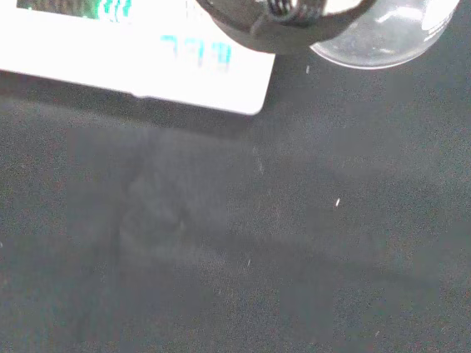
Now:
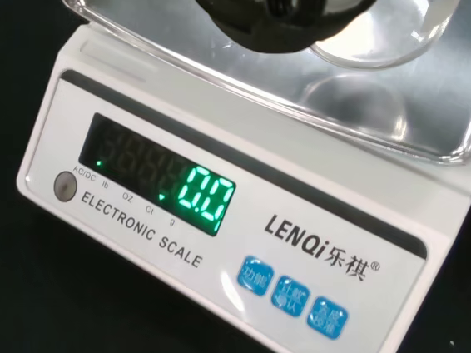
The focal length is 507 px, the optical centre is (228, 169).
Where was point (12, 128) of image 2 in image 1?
out of view
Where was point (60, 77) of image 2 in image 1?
out of view
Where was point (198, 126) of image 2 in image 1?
out of view
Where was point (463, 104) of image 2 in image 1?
out of view
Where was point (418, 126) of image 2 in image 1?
out of view
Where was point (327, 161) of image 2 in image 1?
out of view
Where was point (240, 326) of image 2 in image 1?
[166, 87]
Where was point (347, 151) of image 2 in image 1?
out of view
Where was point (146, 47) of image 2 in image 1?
out of view
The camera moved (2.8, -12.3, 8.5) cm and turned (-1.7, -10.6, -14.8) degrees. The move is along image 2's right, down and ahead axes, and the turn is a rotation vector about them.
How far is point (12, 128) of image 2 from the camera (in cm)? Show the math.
Match in image 1: out of view, so can't triangulate
Depth ≈ 28.8 cm
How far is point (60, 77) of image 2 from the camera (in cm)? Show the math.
Match in image 1: out of view, so can't triangulate
Depth ≈ 23.8 cm
